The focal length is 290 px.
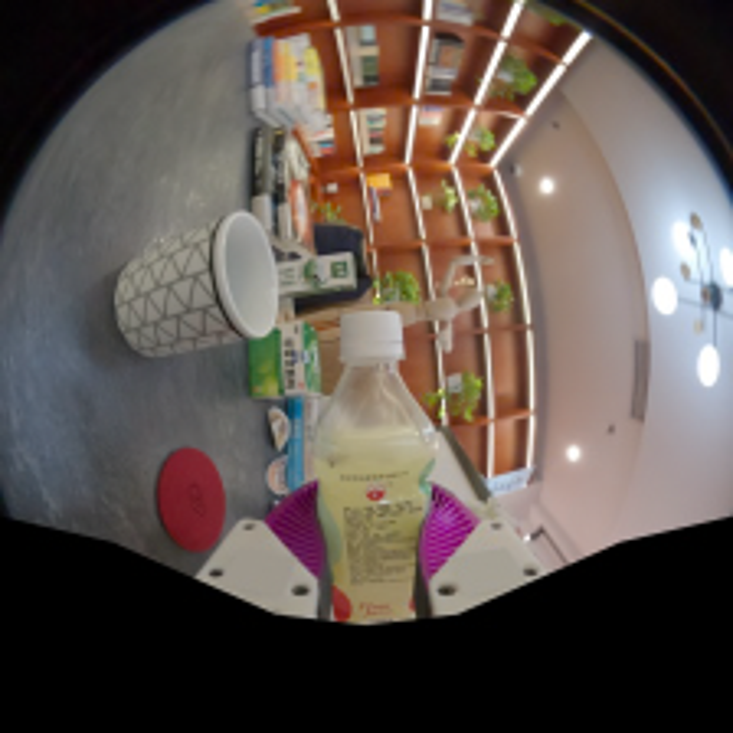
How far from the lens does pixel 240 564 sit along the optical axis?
6.6 centimetres

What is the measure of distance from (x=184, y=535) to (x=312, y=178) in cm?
269.9

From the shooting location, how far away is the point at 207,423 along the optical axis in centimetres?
22.4

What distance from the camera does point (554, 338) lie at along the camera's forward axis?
2.112m

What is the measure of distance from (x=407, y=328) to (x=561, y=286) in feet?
4.593

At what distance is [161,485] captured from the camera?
0.470 ft

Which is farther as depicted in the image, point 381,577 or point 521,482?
point 521,482

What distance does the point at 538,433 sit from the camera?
237.3cm

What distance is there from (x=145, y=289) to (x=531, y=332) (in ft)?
8.740

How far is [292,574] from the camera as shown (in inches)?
2.60

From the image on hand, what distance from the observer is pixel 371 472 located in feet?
0.317

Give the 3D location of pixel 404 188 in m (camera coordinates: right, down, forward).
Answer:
(0.336, -1.662, 2.305)

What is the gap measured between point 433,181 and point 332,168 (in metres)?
0.972

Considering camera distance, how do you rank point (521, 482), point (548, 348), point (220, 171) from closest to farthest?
1. point (220, 171)
2. point (521, 482)
3. point (548, 348)

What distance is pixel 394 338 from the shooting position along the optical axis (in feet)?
0.373

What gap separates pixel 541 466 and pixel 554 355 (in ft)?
3.818

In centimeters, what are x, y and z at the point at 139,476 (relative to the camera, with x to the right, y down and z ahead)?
(-14.8, 7.2, 12.6)

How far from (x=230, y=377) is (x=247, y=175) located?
29.6 cm

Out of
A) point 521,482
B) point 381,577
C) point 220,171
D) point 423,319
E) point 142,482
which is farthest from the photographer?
point 521,482

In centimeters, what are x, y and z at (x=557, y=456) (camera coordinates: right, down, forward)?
(176.2, 85.1, 212.2)

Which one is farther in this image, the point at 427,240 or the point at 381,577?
the point at 427,240

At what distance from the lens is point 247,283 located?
180 mm

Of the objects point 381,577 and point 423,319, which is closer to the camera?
point 381,577
